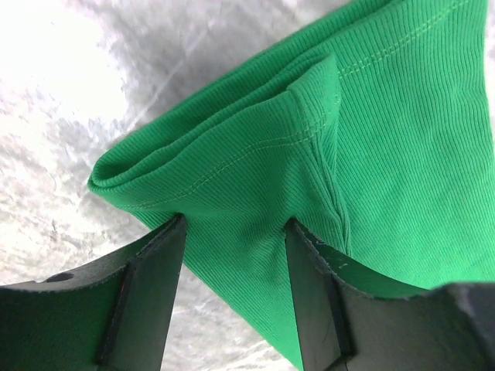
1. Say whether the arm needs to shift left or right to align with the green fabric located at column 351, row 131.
Right.
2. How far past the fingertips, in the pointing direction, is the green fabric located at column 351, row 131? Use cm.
3.7 centimeters.
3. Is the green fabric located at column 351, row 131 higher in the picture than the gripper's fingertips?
Yes.
